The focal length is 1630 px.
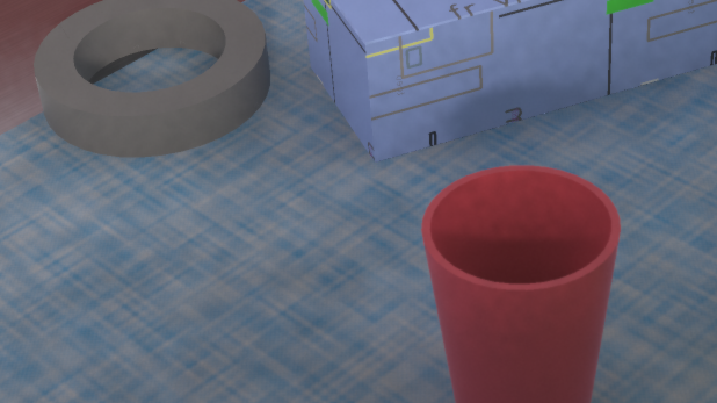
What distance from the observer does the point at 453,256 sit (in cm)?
58.8

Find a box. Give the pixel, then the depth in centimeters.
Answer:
[534, 19], 74.1 centimeters

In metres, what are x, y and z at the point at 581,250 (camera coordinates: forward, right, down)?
(0.587, 0.080, 0.017)

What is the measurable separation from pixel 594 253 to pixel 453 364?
0.209 ft

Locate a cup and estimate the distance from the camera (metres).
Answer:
(516, 329), 0.547 metres

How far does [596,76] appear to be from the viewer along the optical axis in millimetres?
774

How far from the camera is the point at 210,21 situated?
82.3cm

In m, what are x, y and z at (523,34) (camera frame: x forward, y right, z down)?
(0.744, 0.075, -0.076)

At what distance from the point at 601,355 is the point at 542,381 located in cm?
8.6

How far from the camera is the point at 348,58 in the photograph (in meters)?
0.75

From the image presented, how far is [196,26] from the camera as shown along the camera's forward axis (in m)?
0.83

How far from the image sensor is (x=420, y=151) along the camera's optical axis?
76.0 cm

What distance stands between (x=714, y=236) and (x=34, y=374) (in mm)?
291

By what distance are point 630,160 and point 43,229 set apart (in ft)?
0.88

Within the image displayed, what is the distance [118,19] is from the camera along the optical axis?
0.83 m

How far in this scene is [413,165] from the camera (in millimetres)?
752
